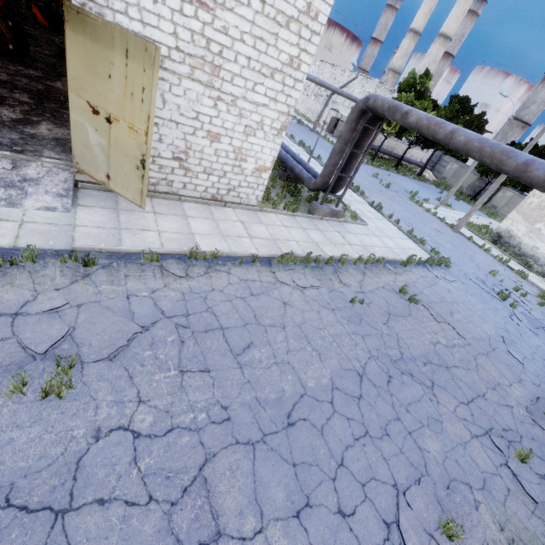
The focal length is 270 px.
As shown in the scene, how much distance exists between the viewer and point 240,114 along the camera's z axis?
9078 mm

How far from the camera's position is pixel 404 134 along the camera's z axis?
32.4 metres

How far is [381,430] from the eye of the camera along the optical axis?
18.5 ft

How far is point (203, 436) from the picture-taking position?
14.3ft

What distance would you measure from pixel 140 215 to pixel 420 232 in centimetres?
1671

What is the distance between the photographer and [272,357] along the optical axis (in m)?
6.03

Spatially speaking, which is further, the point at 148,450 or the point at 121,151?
the point at 121,151

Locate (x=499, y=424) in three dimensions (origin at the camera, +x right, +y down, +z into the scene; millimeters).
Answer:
(5826, 3903, 6996)

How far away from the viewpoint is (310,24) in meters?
8.16

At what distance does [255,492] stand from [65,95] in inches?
657

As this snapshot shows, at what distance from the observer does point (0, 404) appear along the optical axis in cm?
369

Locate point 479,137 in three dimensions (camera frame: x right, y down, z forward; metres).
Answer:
(5.67, -3.69, 7.45)

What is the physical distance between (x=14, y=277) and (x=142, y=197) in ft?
11.4

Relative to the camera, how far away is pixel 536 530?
5.18 metres

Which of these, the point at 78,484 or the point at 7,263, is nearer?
the point at 78,484

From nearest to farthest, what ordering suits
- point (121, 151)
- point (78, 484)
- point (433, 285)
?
point (78, 484), point (121, 151), point (433, 285)

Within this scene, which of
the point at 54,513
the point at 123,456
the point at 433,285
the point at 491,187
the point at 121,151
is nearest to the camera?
the point at 54,513

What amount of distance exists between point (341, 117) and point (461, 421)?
1555 inches

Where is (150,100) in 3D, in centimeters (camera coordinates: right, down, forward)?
(-279, -391, 621)

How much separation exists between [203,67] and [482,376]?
1235 cm

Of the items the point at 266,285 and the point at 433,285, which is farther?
the point at 433,285

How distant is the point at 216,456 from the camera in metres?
4.23

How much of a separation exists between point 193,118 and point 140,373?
766 centimetres
